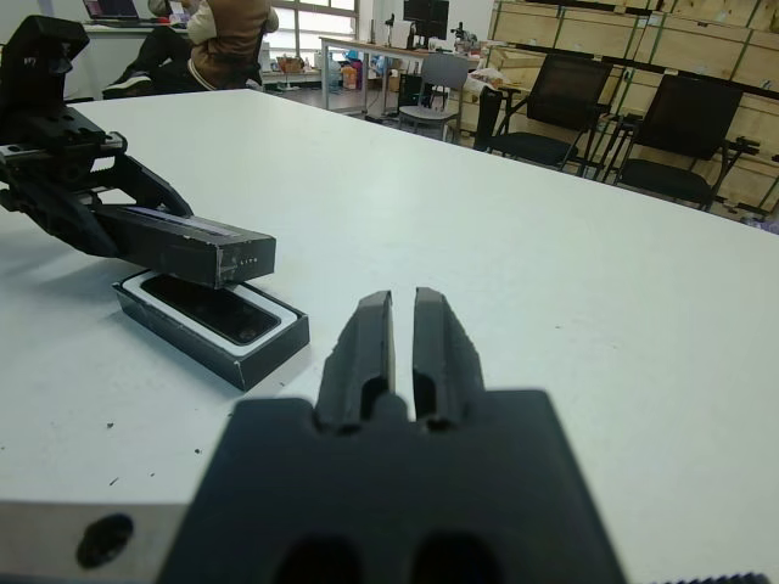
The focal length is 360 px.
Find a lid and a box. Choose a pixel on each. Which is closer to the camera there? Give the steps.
Lid: pixel (183, 242), depth ≈ 19.8 cm
Box: pixel (231, 346), depth ≈ 17.6 cm
Compare the depths: 17.6 < 19.8
Answer: box
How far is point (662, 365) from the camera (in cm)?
23.9
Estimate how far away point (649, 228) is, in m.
0.453
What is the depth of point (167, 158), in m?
0.445
